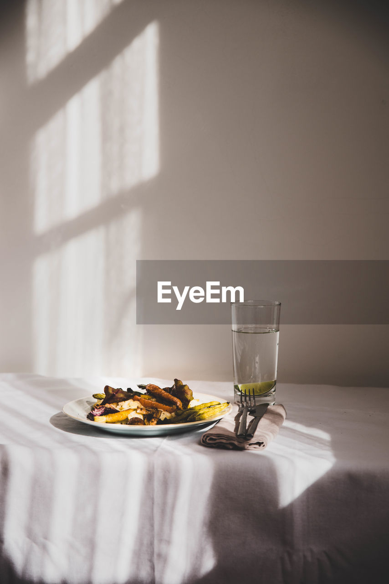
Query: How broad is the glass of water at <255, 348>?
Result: ~75 millimetres
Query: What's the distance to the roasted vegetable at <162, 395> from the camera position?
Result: ~1024 millimetres
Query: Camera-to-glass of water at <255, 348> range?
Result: ~1101 millimetres
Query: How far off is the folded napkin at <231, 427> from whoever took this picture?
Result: ~955 millimetres
